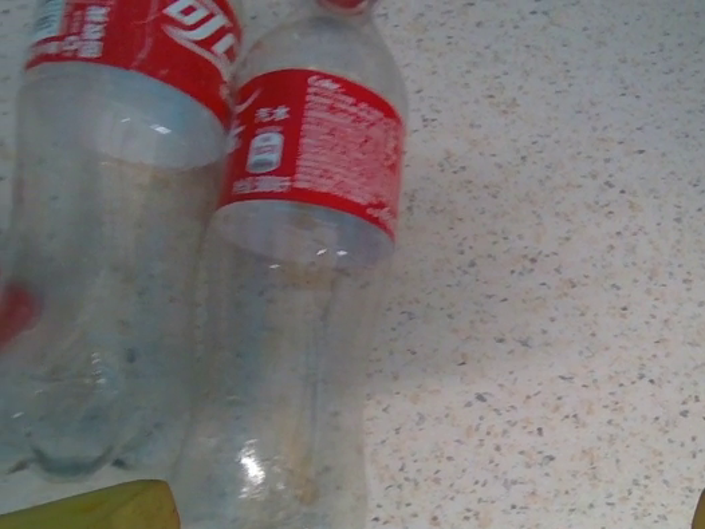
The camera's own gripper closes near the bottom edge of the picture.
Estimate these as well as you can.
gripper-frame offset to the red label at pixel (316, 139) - left 0.04 m, up 0.05 m and forward 0.10 m
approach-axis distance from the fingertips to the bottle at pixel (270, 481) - 0.08 m
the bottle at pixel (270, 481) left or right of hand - left
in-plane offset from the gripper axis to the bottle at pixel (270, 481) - left 0.06 m and down 0.07 m
